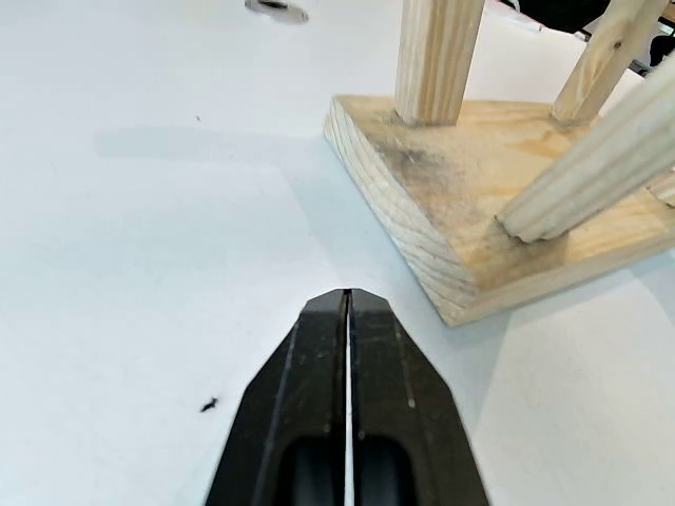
The point at <278, 161> is less than 10 inches from camera, true?
Yes.
The point at <444, 134> is less than 2.9 inches from camera, true?
No.
What depth would a depth sensor at the camera report for the point at <225, 328>? Round it.
4 inches.
camera to the point at <263, 327> distance pls
Round it.
4 inches.
